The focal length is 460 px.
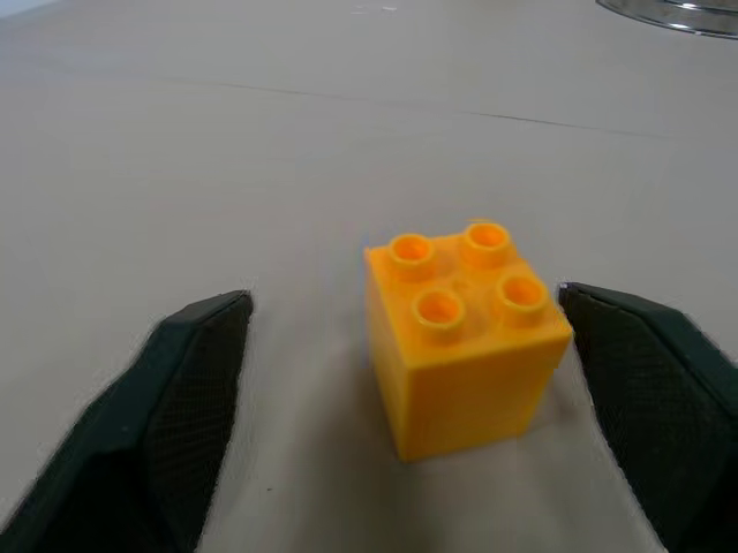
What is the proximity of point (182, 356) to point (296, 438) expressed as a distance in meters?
0.041

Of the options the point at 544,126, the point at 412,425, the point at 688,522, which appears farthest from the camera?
the point at 544,126

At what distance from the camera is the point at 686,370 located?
0.062 m

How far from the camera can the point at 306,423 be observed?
0.325 ft

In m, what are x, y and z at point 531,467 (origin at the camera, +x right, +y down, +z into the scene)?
(0.034, 0.039, 0.094)

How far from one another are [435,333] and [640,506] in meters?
0.043

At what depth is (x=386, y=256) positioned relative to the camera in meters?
0.088

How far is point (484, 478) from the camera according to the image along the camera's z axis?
0.093 meters

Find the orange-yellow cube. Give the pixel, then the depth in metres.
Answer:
[465,333], 0.078 metres

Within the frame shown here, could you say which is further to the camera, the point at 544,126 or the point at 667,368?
the point at 544,126

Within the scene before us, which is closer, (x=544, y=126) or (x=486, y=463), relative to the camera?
(x=486, y=463)

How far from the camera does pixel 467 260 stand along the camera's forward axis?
0.292ft

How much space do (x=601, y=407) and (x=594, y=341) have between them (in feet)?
0.040

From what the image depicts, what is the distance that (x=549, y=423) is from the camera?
10.0 cm

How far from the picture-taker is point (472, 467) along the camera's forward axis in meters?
0.095

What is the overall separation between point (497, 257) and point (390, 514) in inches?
2.12

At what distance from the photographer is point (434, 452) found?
3.70 inches

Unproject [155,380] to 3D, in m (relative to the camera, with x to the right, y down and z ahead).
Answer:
(-0.029, 0.014, 0.061)
